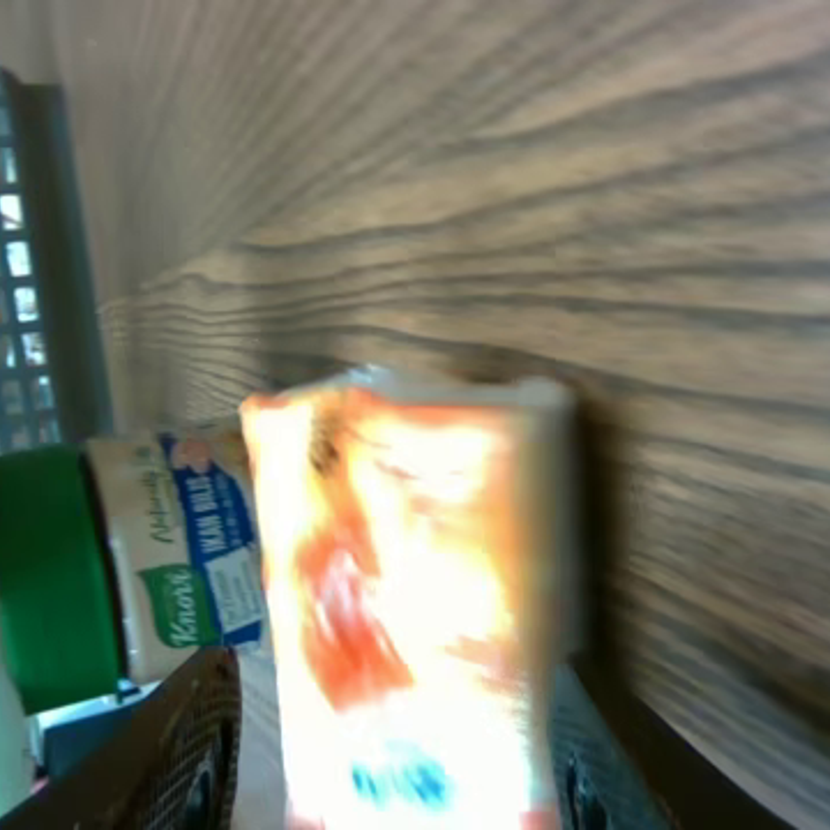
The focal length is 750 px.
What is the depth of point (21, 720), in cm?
17.0
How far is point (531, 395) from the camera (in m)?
0.10
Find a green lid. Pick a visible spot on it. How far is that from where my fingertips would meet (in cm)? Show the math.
Where the fingertips would meet: at (400, 686), depth ~ 9.5 cm
Green lid: at (56, 607), depth ~ 16.6 cm
Ahead = object depth - fingertip depth = 16.6 - 9.5 = 7.1 cm
Right of the fingertips ~ -7.7 cm
Down from the fingertips ~ 0.9 cm
Straight-line distance = sqrt(ahead**2 + right**2 + down**2) = sqrt(7.1**2 + (-7.7)**2 + 0.9**2) = 10.5 cm
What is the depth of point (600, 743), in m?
0.07
